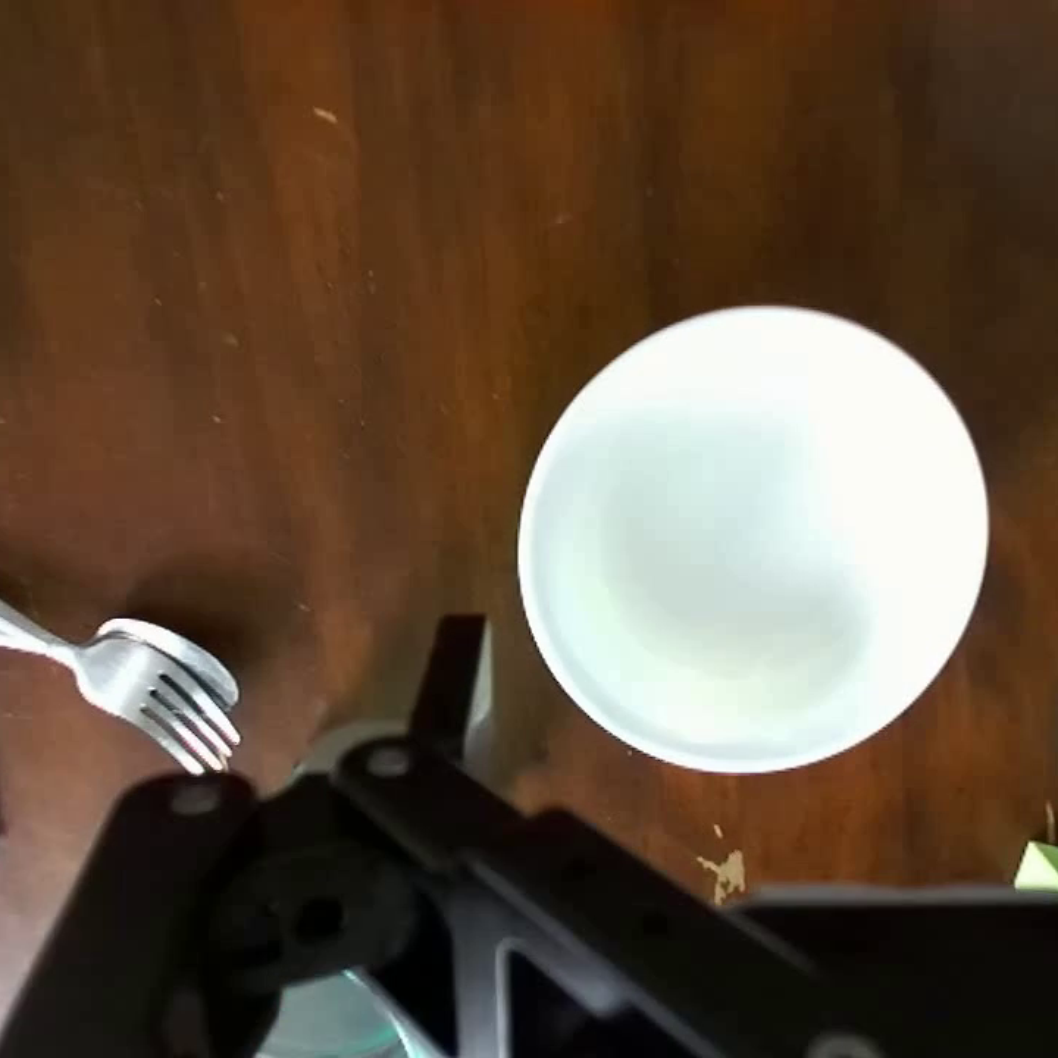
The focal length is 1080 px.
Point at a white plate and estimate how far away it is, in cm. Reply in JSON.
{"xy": [753, 509], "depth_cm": 35.7}
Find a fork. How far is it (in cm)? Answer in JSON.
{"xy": [138, 685], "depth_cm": 37.4}
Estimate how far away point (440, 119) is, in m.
0.339
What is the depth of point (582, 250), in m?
0.347
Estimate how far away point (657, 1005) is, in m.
0.075
